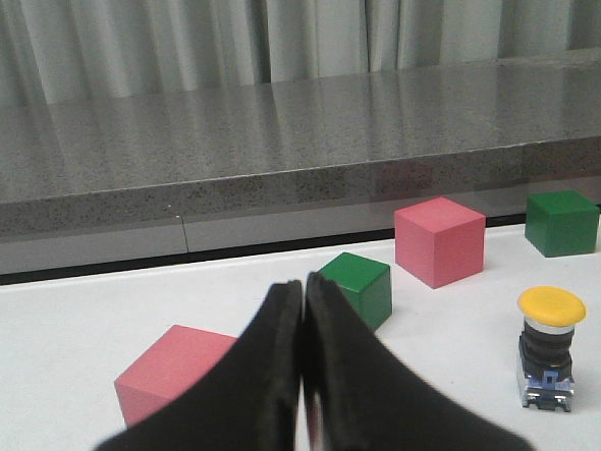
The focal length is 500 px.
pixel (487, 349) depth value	394 mm.
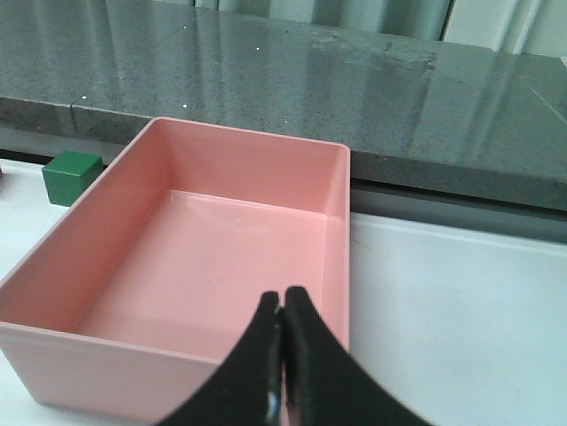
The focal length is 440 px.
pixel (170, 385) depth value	292 mm.
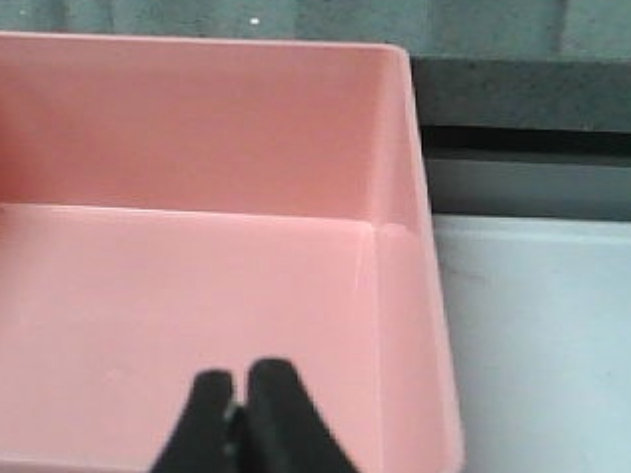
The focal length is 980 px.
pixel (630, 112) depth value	531 mm.
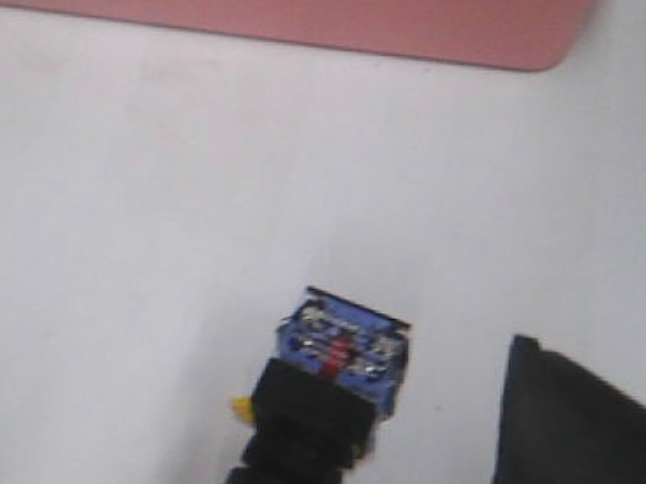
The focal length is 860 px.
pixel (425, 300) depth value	280 mm.
